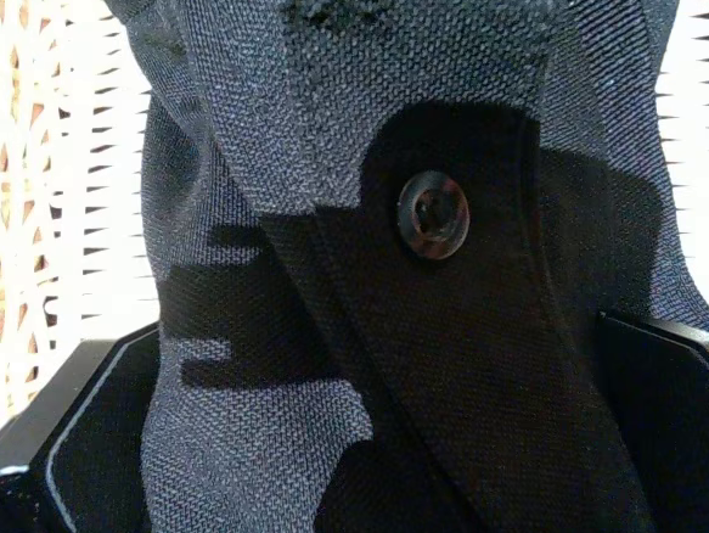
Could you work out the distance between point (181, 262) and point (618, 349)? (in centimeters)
They're about 8.6 cm apart.
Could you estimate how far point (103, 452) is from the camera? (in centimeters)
About 7.3 cm.
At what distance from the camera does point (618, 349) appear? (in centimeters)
It's 9.7 cm away.
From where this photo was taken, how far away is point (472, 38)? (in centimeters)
Roughly 6.5 cm.
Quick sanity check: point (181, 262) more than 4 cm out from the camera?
Yes.
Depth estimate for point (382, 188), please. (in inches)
Around 2.7 in.
